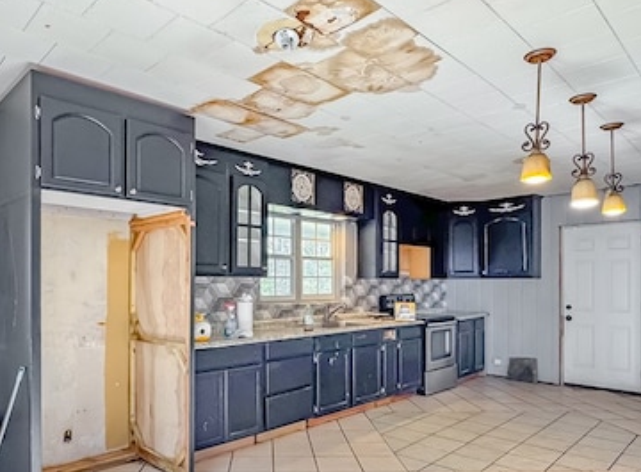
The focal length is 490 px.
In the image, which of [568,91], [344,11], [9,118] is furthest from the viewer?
[568,91]

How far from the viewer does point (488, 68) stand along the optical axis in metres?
2.92

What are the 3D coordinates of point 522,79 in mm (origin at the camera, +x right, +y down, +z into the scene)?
(1119, -872, 3095)

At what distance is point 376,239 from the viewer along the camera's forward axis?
19.7 feet

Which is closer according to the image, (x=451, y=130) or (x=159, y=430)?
(x=159, y=430)

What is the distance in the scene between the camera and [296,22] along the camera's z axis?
7.58ft

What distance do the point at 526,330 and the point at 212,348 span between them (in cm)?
505

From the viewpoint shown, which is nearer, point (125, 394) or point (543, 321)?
point (125, 394)

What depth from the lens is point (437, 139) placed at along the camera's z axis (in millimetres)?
4252

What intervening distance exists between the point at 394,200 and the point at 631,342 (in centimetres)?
330

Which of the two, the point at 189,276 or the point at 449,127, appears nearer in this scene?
the point at 189,276

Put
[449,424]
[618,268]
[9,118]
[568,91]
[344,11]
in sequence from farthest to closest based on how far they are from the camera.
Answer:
[618,268] > [449,424] > [568,91] > [9,118] > [344,11]

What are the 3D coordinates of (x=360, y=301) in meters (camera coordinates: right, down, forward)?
(0.45, 0.85, 6.15)

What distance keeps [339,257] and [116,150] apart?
11.4 ft

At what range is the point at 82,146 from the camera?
2678mm

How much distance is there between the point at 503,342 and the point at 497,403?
170 centimetres

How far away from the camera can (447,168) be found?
5.28m

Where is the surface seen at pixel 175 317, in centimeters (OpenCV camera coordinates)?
(-104, 59, 329)

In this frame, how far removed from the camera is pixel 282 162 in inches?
187

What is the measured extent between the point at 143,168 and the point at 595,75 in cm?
268

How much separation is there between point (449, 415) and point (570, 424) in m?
1.09

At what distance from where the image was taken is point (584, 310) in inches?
264

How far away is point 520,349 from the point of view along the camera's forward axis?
23.3ft
